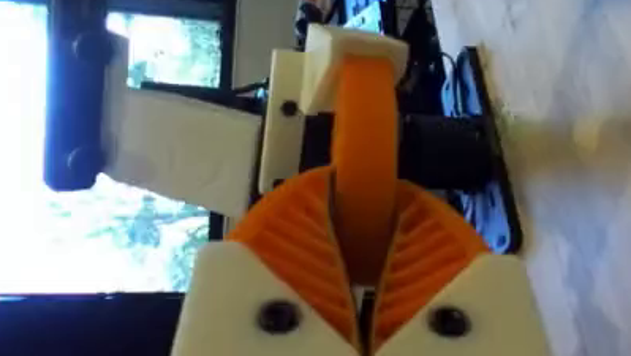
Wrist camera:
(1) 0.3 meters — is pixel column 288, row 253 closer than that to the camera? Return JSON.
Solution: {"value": true}
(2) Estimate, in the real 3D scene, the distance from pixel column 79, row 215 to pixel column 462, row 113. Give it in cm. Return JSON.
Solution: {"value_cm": 215.1}
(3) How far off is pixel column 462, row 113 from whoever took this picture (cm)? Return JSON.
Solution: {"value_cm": 51.3}
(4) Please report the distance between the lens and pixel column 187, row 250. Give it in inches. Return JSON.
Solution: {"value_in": 94.5}
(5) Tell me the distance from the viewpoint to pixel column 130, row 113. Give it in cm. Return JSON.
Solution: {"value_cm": 32.7}
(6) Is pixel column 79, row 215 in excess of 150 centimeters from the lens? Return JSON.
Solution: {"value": true}
